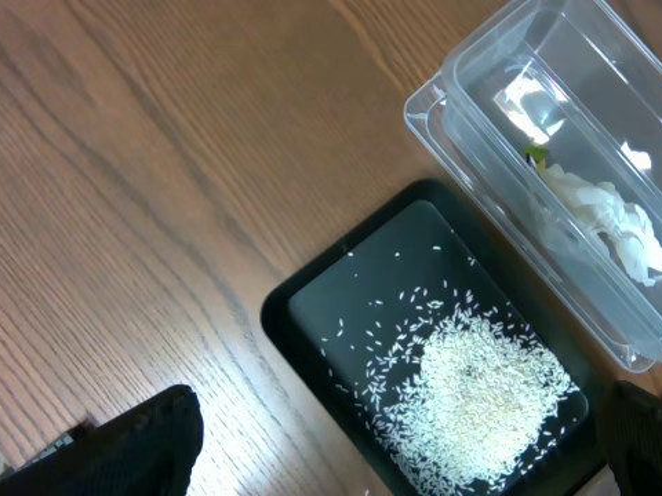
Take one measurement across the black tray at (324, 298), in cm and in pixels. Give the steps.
True size ≈ 18.7 cm
Edge pixels: (356, 444), (524, 310)
Size in the image = √((524 − 356)² + (444 − 310)²) = 215 px
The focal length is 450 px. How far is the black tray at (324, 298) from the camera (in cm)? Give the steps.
Depth = focal length × true size / size in the image = 450 × 18.7 / 215 = 39.1 cm
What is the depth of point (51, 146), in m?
0.381
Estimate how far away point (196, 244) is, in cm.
38.4
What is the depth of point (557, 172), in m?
0.407
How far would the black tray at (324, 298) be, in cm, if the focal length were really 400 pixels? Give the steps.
Depth = focal length × true size / size in the image = 400 × 18.7 / 215 = 34.8 cm
